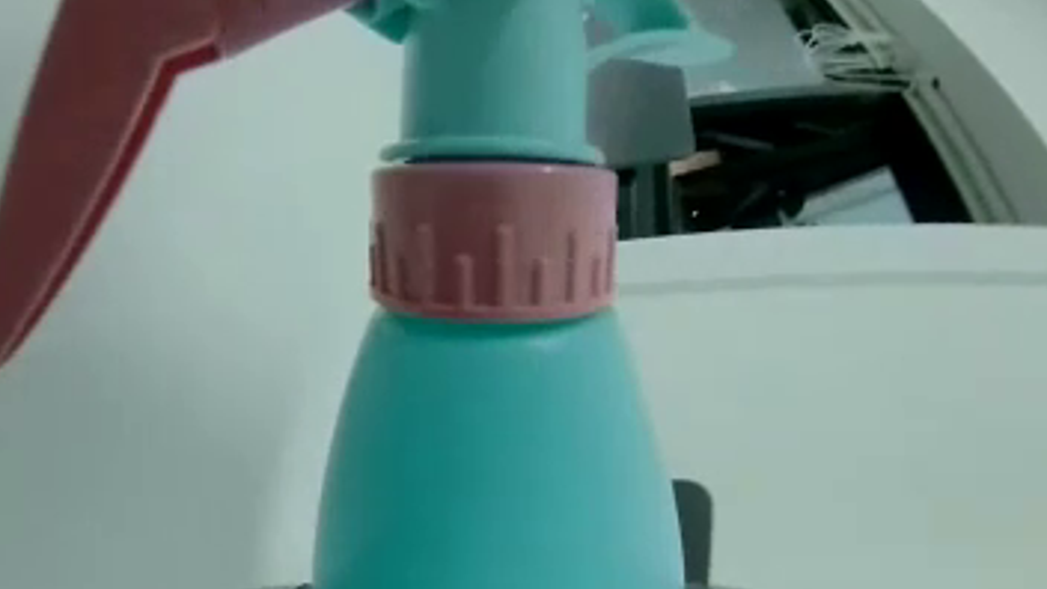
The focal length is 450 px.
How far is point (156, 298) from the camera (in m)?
0.197
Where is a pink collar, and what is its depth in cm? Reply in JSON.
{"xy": [492, 239], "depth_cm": 6.0}
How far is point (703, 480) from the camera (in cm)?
54.5
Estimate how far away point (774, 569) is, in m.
0.460
